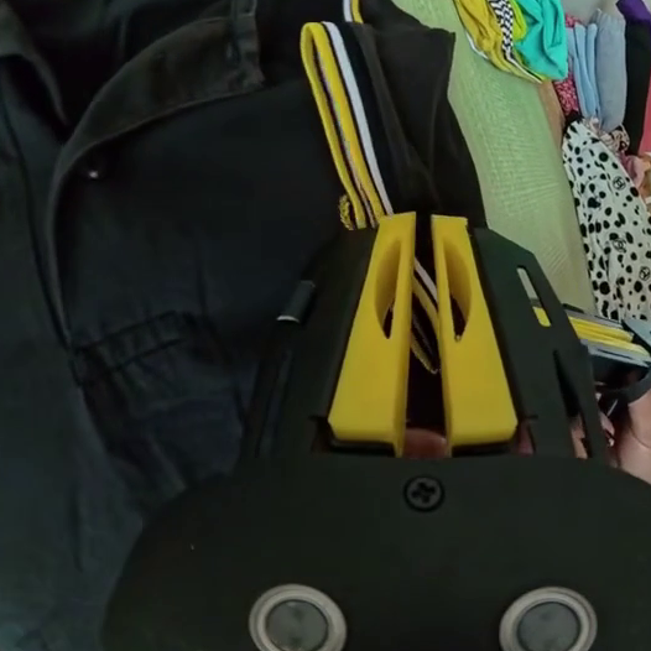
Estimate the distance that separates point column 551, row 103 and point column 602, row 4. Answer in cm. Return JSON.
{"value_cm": 72.8}
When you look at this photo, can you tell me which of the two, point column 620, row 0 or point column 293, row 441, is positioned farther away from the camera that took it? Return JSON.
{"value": "point column 620, row 0"}
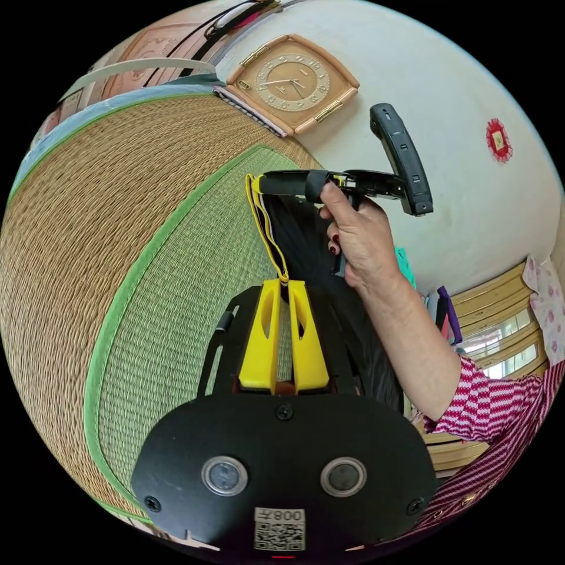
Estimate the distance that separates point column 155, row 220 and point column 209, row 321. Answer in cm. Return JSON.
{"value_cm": 14.8}
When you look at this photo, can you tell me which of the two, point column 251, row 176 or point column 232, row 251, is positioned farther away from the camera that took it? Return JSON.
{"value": "point column 251, row 176"}
